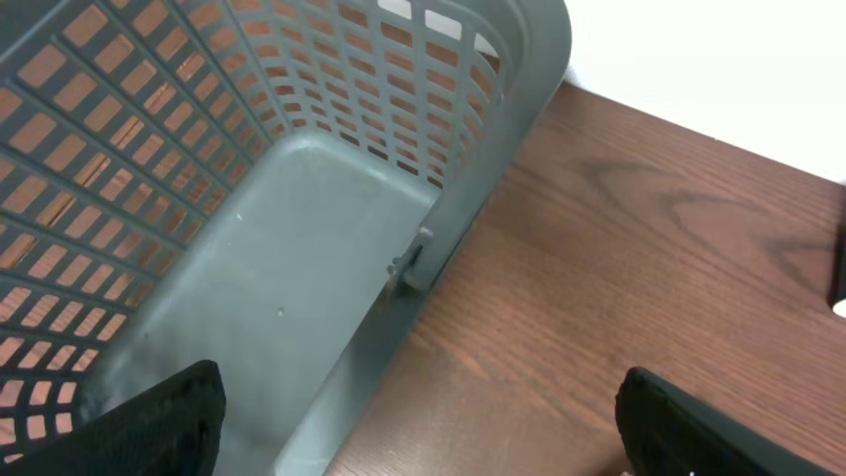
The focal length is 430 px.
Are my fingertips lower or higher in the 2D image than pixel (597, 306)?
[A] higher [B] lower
B
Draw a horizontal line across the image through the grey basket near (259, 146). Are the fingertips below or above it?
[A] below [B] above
A
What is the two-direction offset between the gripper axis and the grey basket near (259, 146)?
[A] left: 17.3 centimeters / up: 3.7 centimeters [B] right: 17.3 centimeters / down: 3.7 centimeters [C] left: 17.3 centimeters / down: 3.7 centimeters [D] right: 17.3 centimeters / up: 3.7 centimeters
C
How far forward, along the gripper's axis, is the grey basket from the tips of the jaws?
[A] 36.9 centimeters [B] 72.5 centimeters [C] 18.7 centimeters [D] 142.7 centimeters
A
